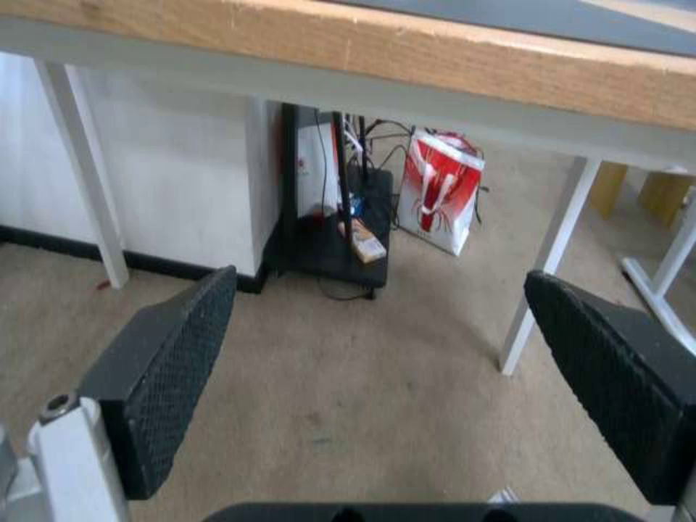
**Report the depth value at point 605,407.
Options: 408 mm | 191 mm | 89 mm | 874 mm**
89 mm

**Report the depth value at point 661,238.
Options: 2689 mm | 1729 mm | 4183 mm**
1729 mm

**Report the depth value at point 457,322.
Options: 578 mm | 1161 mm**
1161 mm

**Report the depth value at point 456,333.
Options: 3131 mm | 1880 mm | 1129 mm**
1129 mm

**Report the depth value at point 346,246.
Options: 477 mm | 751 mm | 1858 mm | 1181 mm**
1181 mm

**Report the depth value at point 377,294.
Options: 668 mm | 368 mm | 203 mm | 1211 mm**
1211 mm

